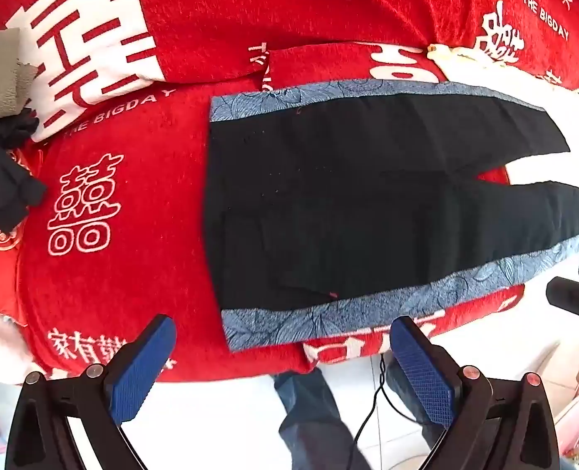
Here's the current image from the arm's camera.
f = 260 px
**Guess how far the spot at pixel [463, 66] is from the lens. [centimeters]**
35.9 centimeters

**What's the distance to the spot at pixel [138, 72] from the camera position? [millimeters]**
353 millimeters

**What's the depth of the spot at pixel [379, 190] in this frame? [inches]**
11.8 inches

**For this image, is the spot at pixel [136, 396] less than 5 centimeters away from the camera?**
no

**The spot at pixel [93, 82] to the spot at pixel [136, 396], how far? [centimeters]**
56.8 centimeters

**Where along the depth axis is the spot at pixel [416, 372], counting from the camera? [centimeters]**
8.4 centimeters

